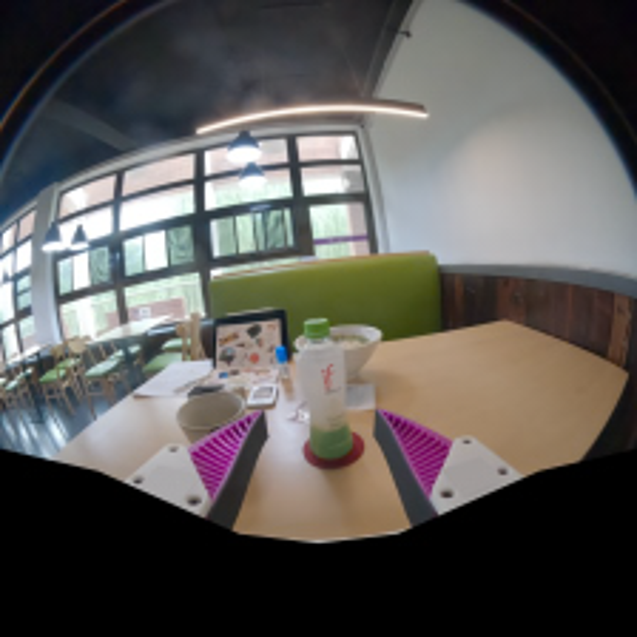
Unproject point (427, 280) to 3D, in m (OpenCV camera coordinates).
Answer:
(0.622, -0.214, 1.318)

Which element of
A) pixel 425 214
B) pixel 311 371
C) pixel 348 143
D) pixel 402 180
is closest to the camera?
pixel 311 371

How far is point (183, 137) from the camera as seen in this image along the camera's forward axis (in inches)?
89.73

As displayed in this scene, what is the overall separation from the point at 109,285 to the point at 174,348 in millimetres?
1687

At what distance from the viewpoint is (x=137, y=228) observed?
8.581 ft

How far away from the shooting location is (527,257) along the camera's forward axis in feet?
2.778

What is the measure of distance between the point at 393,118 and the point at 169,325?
361.7 centimetres

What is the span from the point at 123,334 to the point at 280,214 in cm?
238.0

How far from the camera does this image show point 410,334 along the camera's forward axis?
4.466 ft

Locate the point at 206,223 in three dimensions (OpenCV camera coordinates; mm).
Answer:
(-1512, -1265, 2929)

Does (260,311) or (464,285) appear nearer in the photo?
(260,311)

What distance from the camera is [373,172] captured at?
2804mm

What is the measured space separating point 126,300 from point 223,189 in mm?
2085

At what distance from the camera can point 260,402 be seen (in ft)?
1.596

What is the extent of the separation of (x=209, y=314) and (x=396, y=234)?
2587 mm

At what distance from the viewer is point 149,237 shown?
2.710m

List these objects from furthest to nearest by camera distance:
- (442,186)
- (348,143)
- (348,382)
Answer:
(348,143)
(442,186)
(348,382)

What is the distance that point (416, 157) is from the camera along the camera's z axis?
1706mm

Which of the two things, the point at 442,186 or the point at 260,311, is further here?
the point at 442,186

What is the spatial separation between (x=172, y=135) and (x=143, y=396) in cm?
347.5

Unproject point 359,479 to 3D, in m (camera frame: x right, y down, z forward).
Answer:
(0.050, 0.199, 0.256)

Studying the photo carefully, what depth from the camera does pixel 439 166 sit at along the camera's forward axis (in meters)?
1.425

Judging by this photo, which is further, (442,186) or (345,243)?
(345,243)
